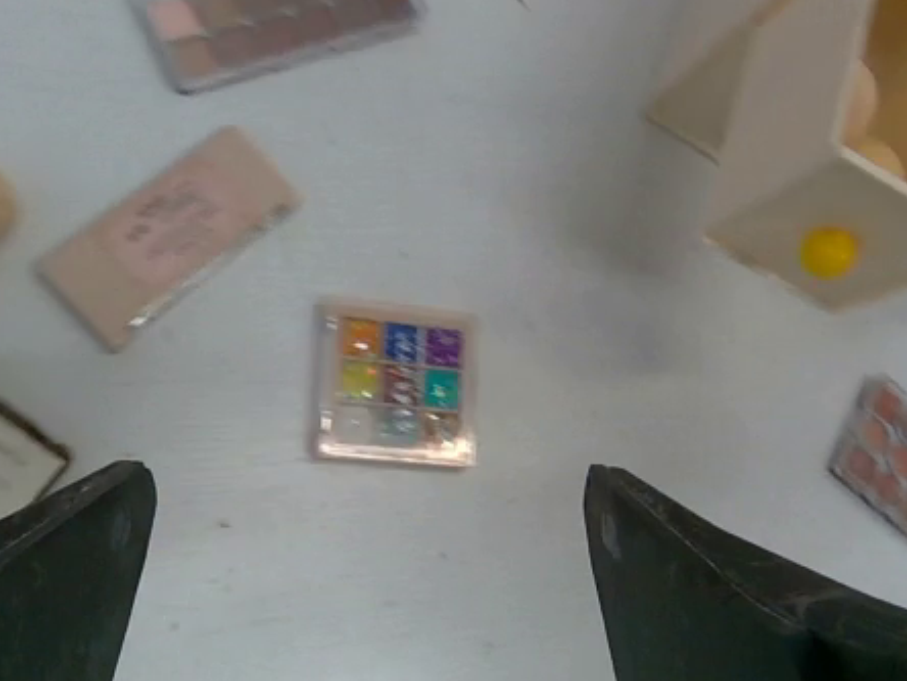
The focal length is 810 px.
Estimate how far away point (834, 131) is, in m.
0.263
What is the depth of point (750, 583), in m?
0.088
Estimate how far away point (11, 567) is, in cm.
9.8
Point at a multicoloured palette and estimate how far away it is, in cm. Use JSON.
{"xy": [395, 381], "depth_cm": 35.6}
